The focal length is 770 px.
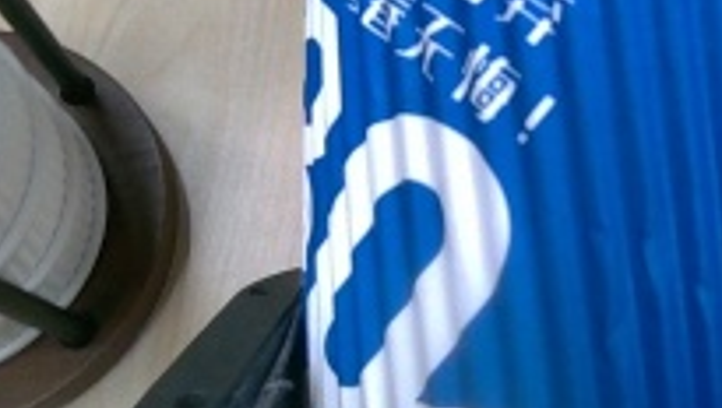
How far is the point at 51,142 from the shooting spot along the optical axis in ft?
0.59

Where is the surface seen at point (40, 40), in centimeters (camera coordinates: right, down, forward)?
(-7.1, -3.7, 19.3)

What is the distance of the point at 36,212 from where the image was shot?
0.17 metres

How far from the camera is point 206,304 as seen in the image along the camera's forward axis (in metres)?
0.20

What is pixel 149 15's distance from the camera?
9.46 inches

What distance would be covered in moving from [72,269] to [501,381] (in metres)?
0.15

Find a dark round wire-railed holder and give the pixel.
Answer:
(128,223)

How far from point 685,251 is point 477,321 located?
1.6 centimetres

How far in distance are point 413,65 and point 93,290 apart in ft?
0.51

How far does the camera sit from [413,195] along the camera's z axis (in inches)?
2.34

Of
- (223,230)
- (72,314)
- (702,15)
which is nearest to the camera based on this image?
(702,15)

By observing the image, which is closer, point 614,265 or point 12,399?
point 614,265

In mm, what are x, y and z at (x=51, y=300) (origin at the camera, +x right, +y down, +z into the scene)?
(-68, 22, 185)

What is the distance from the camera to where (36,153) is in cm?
17.2

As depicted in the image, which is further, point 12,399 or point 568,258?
point 12,399

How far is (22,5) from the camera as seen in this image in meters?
0.18

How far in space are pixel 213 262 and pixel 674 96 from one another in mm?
170

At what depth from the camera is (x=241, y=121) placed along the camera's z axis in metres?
0.23
